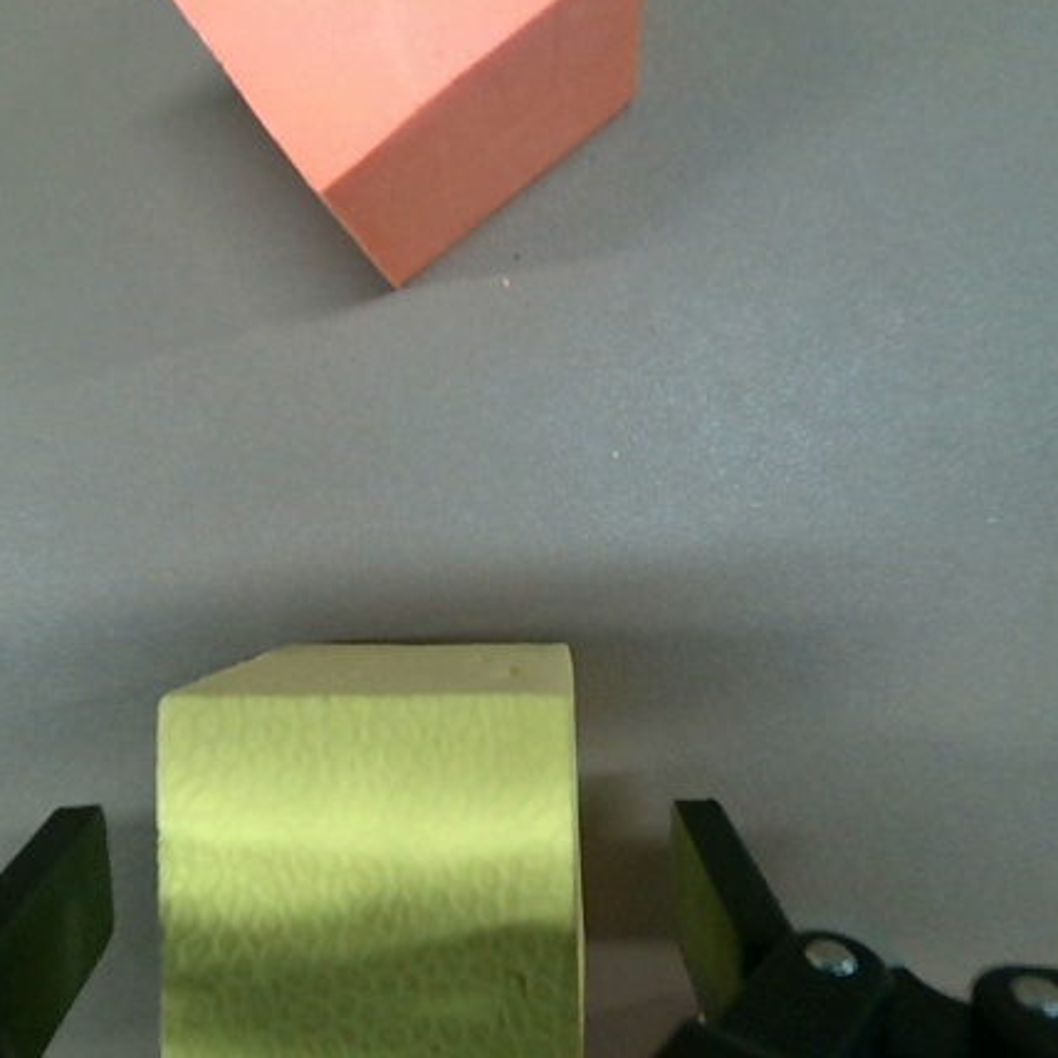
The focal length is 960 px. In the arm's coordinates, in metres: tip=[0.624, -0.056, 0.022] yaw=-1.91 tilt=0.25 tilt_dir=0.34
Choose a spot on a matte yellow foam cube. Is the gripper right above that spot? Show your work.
Matte yellow foam cube: pixel (369, 873)
Where the gripper would land: (392, 816)
Offset right in the picture ≈ 0.005 m, ignoring height (the point only appears left of the landing spot because of the viewpoint)
Offset up in the picture ≈ 0.002 m
Picture right, in the arm's axes = (cos(yaw), sin(yaw)) = (cos(-1.91), sin(-1.91)) = (-0.333, -0.943)
Picture up, in the arm's axes = (-sin(yaw), cos(yaw)) = (0.943, -0.333)
Move = offset right × picture right + offset up × picture up = 0.005 × (-0.333, -0.943) + 0.002 × (0.943, -0.333) = (0.000, -0.005) m
Target = tip + move = (0.624, -0.056) + (0.000, -0.005) = (0.624, -0.061) m
Distance to move = √(0.000² + (-0.005)²) = 0.005 m
Lined up (within 0.02 m)? 0.005 < 0.02, so yes
